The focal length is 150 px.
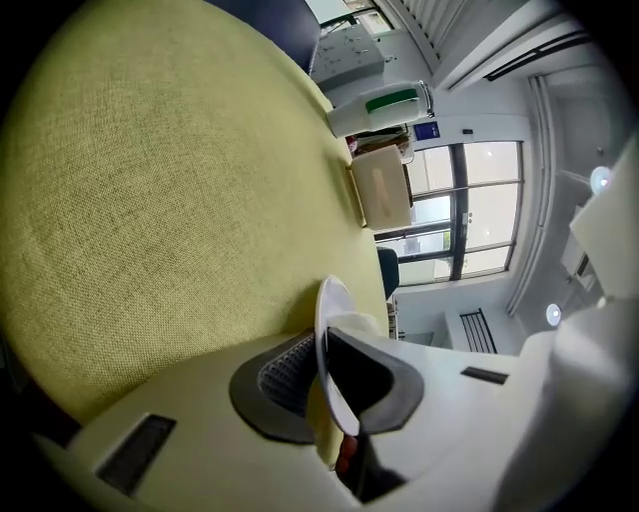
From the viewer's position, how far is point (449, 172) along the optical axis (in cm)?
237.5

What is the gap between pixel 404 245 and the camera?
11.449 ft

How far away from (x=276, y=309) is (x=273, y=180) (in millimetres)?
90

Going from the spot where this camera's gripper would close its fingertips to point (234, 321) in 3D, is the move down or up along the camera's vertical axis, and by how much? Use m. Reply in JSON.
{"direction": "up", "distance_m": 0.022}

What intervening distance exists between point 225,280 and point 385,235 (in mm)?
3828

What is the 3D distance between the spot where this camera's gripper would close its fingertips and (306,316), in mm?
28

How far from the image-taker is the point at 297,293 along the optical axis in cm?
11.0

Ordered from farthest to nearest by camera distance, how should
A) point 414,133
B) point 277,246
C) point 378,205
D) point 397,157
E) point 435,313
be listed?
point 435,313
point 414,133
point 378,205
point 397,157
point 277,246

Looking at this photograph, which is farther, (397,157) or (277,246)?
(397,157)

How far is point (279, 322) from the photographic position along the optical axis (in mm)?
89

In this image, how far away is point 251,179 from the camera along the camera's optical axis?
8.3 cm

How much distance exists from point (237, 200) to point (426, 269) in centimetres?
459.0

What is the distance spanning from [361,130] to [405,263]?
4069mm

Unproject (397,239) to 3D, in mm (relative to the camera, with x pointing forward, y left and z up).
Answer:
(3451, -1841, 376)

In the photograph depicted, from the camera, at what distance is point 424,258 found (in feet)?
11.318

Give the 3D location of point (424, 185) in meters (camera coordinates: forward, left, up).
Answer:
(2.696, -2.180, 1.476)

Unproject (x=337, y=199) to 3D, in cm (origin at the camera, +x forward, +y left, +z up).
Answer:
(23.8, -2.6, 9.0)

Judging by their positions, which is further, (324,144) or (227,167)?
(324,144)

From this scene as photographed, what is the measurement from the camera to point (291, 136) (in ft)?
0.433

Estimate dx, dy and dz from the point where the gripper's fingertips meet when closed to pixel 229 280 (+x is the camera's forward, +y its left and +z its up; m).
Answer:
(-0.046, 0.051, 0.041)

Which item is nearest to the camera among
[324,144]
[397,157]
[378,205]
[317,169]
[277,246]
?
[277,246]

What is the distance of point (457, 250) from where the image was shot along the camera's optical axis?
306.2cm

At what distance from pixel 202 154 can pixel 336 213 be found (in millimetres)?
186

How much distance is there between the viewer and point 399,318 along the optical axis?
439.2cm

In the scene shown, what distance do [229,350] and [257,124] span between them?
153 mm

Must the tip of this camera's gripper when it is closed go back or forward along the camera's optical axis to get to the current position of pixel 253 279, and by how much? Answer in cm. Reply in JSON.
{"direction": "back", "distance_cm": 3.3}
